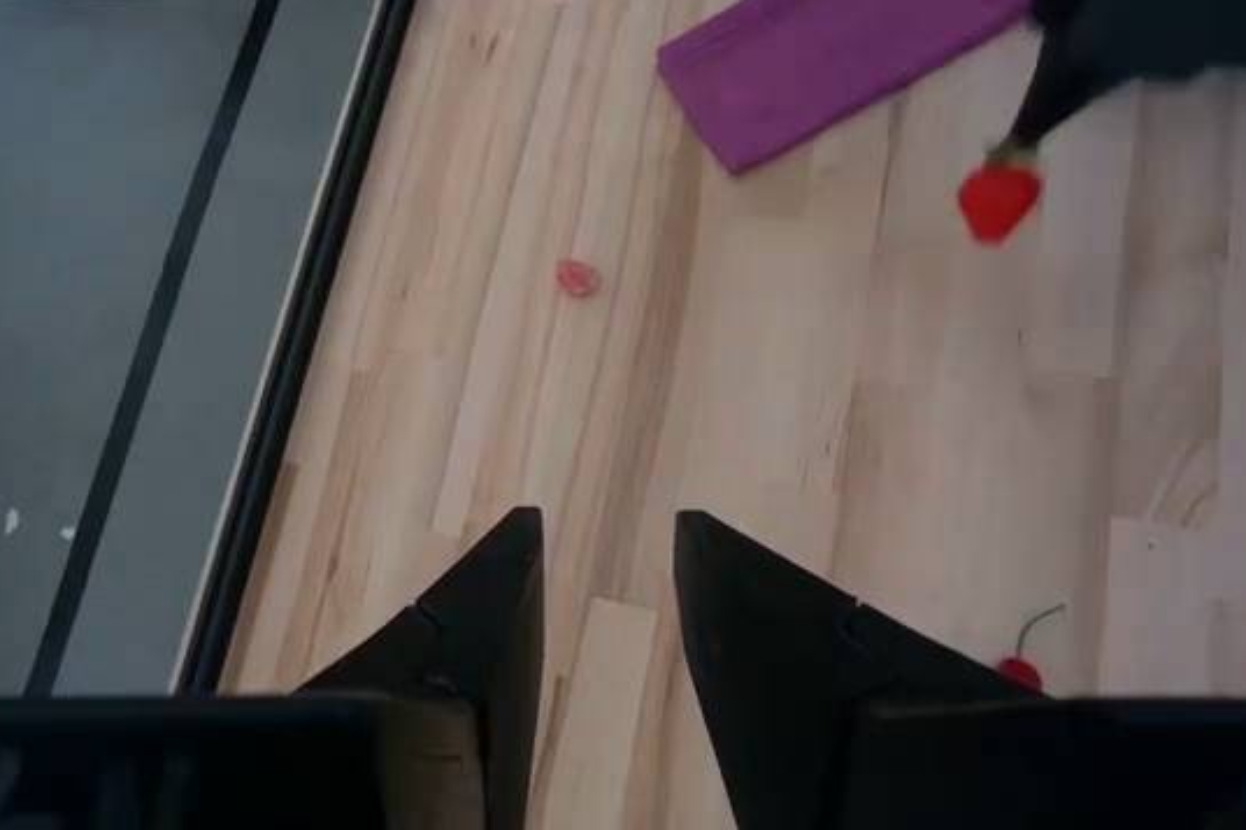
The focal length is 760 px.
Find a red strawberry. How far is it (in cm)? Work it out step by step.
Pixel: (996, 194)
Edge pixels: (974, 174), (1018, 219)
Span in the image = sqrt((1018 - 974)^2 + (219 - 174)^2) = 63 px
Real span ≈ 3.2 cm
Distance = focal length * real span / span in the image = 760 * 3.2 / 63 = 38.6 cm
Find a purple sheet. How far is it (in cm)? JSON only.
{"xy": [796, 59], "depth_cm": 52.0}
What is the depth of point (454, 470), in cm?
52.1
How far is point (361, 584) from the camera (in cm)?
51.9
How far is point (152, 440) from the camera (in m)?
1.640
